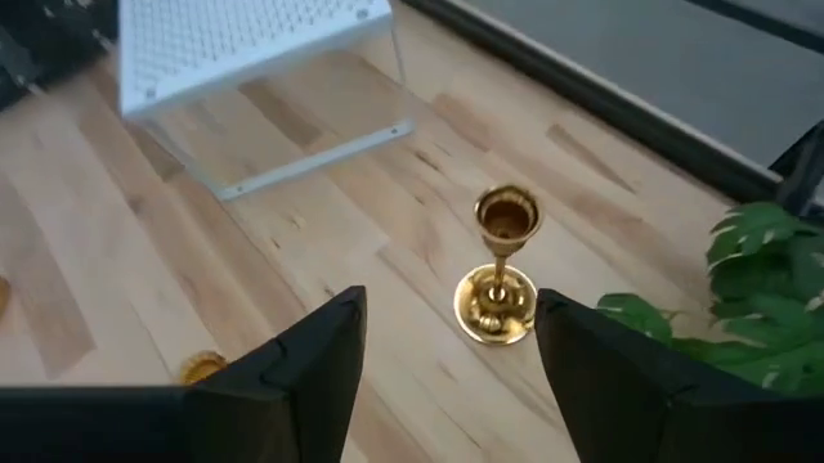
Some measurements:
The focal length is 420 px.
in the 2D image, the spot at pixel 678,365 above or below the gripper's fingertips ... below
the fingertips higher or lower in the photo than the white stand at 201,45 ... lower
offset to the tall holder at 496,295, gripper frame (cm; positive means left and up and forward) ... (-5.8, -11.2, 20.8)
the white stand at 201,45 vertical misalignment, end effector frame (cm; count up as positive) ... 8.0
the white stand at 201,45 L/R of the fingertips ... left
